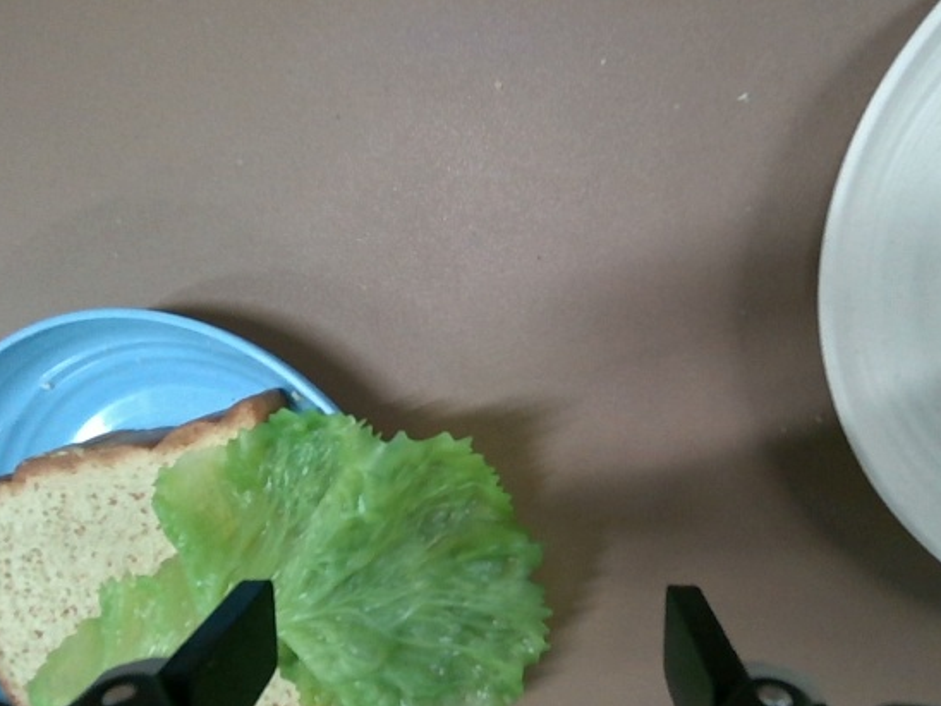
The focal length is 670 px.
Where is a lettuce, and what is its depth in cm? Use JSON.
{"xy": [392, 548], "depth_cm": 19.2}
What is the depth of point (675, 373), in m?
0.205
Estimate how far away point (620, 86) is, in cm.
19.4
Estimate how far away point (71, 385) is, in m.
0.236
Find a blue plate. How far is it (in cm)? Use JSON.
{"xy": [79, 377], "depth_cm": 23.4}
